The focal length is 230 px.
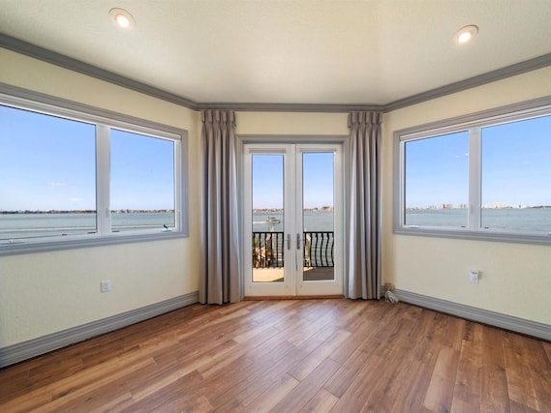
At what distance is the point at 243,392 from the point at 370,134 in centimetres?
309

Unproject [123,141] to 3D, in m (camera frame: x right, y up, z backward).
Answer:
(-1.70, 0.73, -2.65)

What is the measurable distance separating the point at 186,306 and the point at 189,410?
1672 millimetres

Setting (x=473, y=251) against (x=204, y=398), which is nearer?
(x=204, y=398)

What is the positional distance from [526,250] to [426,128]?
1663 mm

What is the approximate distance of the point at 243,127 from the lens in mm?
3106

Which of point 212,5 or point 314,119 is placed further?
point 314,119

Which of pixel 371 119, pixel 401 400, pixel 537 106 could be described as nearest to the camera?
pixel 401 400

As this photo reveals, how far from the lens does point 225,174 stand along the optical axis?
3.04 m

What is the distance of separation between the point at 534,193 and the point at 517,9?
171cm

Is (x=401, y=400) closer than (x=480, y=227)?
Yes

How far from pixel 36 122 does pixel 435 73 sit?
12.8 ft

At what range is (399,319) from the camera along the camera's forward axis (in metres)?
2.51

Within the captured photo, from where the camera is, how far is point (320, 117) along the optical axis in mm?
3101

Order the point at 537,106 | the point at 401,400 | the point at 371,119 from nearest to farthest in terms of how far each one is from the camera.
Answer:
the point at 401,400 → the point at 537,106 → the point at 371,119

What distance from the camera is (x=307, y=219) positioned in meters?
3.21

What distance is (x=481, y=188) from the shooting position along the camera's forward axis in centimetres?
246

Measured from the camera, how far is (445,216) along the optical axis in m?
2.74

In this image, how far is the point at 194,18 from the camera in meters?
1.72

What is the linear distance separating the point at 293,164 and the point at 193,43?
5.66 ft

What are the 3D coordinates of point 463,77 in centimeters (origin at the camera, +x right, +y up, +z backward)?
(204, 139, -237)

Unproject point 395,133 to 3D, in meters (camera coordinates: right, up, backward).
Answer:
(1.64, 0.98, -3.01)

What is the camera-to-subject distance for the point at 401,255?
300cm
